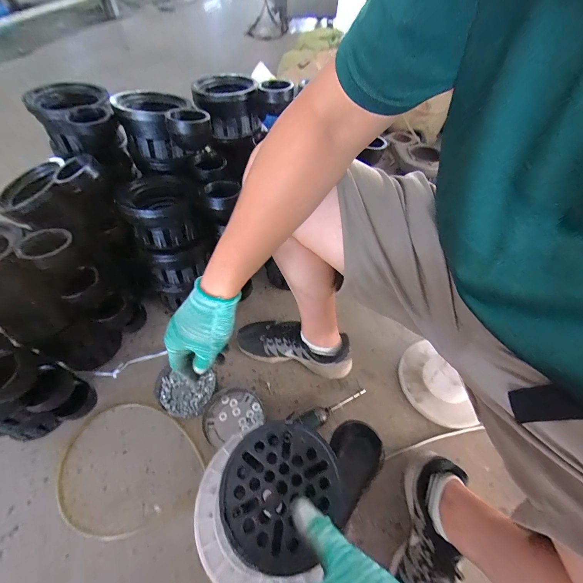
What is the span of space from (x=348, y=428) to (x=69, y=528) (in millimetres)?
550

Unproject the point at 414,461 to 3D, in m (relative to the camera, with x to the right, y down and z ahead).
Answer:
(0.258, 0.356, 0.599)

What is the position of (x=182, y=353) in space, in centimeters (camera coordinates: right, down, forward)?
(-13.9, 8.0, 36.6)

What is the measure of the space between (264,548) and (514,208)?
391 mm

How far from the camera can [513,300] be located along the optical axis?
258 millimetres

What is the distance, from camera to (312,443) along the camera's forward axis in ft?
1.129

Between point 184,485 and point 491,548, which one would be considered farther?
point 184,485

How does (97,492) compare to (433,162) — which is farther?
(433,162)

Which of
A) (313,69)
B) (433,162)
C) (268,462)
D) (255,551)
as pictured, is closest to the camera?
(255,551)

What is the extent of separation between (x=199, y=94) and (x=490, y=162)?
0.597 meters

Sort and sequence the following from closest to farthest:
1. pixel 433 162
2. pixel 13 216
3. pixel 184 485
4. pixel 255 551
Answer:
pixel 255 551 < pixel 13 216 < pixel 184 485 < pixel 433 162

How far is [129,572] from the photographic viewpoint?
0.497 metres

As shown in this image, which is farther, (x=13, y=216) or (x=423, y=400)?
(x=423, y=400)

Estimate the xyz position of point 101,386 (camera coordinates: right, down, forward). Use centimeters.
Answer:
(-43.6, 21.7, 65.4)

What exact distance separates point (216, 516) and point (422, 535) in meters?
0.345

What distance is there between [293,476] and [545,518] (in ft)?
0.819

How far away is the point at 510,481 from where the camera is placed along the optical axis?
22.53 inches

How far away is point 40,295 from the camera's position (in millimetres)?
488

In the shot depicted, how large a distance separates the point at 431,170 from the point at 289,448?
44.13 inches

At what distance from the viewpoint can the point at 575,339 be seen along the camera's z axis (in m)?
0.227

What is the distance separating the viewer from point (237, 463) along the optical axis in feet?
1.086

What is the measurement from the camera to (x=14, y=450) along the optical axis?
58.7 cm

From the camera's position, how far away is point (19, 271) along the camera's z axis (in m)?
0.449
